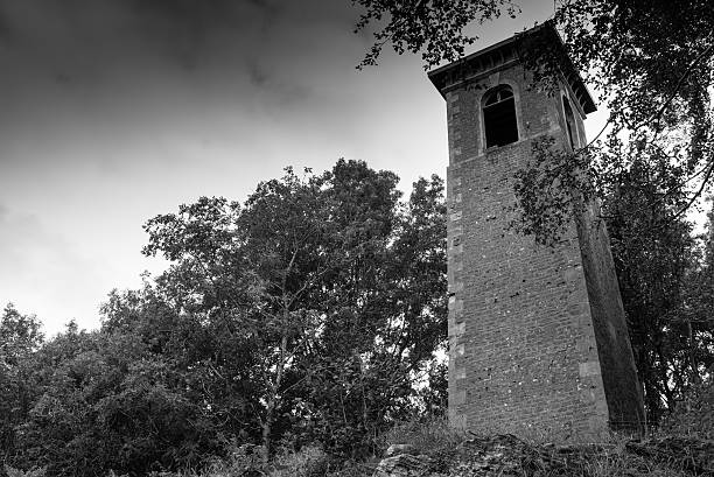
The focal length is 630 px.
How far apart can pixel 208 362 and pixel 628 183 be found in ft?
45.5

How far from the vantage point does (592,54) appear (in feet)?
31.5

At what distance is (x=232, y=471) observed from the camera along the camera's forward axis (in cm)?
1202

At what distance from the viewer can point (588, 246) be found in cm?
1491

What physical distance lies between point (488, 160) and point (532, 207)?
621 centimetres

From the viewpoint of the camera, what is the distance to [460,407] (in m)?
13.4

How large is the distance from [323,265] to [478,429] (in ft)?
37.2

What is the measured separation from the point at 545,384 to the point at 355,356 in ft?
20.0

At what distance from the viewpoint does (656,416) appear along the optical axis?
1925 cm

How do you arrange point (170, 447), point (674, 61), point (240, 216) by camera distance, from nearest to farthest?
point (674, 61)
point (170, 447)
point (240, 216)

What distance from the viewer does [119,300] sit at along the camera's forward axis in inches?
1035

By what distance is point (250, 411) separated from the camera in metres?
19.8

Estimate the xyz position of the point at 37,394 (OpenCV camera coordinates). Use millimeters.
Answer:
(-10489, 5139, 20797)

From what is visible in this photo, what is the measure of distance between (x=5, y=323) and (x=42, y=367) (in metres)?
10.5

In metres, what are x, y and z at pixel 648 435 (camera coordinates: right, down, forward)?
(4.26, 2.89, 9.26)

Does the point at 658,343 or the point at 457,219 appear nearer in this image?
the point at 457,219

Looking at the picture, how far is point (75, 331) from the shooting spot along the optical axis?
28172 millimetres

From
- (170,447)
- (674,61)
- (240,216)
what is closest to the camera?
(674,61)

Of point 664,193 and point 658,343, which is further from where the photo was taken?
point 658,343

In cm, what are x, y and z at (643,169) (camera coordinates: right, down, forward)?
(467, -112, 1032)

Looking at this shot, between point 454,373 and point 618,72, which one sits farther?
point 454,373

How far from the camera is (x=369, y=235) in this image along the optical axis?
23391 mm

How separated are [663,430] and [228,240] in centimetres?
1516
